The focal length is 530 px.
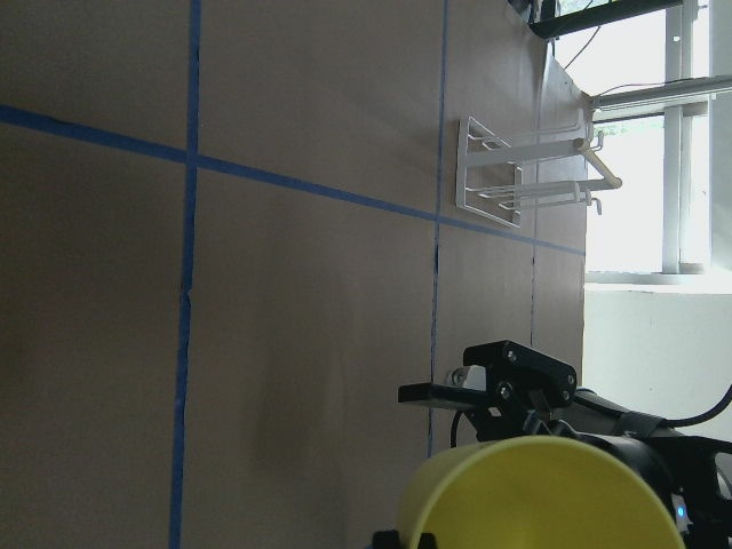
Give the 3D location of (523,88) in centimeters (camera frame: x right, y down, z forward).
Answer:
(28.8, -34.8, 97.8)

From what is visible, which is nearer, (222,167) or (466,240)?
(222,167)

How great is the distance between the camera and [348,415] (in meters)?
0.571

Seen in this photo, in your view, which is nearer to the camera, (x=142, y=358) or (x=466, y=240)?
(x=142, y=358)

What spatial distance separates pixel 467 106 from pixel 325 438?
0.521 metres

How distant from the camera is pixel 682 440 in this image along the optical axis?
1.112 ft

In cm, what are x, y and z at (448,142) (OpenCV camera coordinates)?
(11.5, -18.9, 74.3)

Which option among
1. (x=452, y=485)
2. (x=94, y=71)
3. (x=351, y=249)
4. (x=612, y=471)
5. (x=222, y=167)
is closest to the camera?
(x=612, y=471)

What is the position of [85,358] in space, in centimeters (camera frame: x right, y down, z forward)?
(-18.1, 5.2, 34.2)

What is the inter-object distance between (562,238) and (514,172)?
0.329 m

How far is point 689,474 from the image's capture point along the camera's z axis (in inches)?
12.78

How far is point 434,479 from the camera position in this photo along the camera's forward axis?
207 mm

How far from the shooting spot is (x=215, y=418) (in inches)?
16.80

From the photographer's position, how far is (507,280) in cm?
93.5

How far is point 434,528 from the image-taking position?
0.247m

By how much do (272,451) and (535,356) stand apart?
25.8 centimetres

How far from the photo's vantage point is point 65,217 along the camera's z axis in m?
0.331

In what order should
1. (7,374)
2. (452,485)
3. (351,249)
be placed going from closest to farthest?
(452,485), (7,374), (351,249)

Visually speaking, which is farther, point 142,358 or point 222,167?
point 222,167

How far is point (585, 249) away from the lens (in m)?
1.367

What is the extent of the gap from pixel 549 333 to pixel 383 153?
694 millimetres

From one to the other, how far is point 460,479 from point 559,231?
3.394 feet

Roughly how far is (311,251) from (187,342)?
159mm
